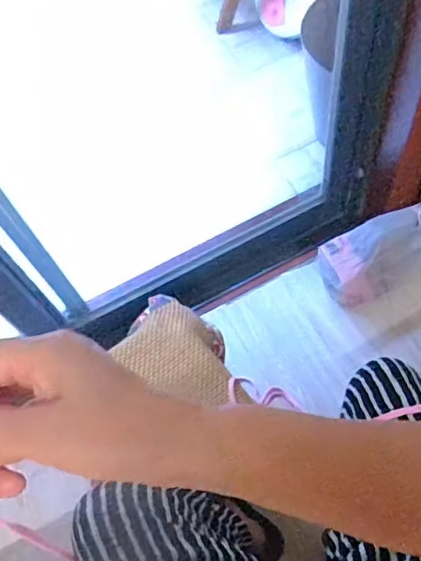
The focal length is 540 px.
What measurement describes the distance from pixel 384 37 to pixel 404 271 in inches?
15.82

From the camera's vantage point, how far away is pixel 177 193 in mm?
2003

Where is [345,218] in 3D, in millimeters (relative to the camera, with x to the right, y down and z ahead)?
(293, -127, 1164)

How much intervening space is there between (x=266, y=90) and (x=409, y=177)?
857mm

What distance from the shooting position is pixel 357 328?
1087 millimetres

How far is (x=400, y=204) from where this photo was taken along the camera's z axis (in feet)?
3.488

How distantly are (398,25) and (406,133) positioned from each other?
0.173 m

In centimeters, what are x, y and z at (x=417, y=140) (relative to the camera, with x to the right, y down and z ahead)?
(36.1, -23.7, 94.8)

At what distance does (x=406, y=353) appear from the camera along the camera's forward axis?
40.34 inches

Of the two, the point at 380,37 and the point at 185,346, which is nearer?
the point at 185,346

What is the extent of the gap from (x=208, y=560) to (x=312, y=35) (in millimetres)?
1125

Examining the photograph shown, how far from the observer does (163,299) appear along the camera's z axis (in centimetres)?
94.1

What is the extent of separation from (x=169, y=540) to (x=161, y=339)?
0.359 m

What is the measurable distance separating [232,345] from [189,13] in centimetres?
117.7

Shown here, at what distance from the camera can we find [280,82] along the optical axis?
5.684 ft

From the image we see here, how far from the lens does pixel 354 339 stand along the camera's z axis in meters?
1.086

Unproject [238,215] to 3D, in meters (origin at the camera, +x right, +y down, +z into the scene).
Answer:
(0.106, -0.210, 1.924)

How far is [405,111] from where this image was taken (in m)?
0.929

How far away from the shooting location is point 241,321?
1.137 m
